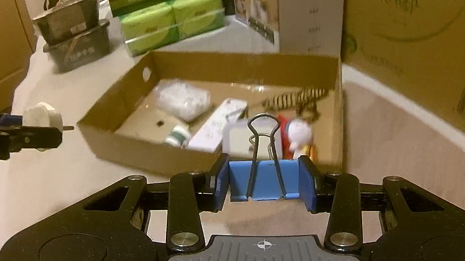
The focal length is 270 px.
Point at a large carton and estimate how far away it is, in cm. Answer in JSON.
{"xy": [295, 0], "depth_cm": 39.9}
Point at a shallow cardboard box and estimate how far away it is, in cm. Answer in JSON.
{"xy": [231, 75], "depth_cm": 46.0}
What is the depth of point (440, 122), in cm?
35.3
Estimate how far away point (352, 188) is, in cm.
8.1
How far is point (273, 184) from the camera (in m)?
0.12
